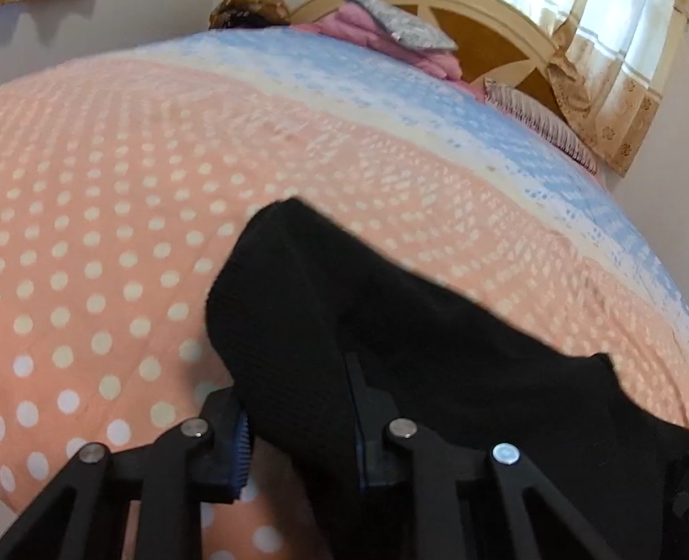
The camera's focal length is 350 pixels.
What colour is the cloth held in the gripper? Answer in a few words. Black
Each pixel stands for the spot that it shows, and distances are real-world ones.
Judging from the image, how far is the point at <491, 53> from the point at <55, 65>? My estimate is 194.4 cm.
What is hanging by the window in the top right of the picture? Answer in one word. Curtain
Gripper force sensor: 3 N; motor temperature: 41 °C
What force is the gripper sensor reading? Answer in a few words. 3 N
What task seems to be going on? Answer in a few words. Handling or folding a garment
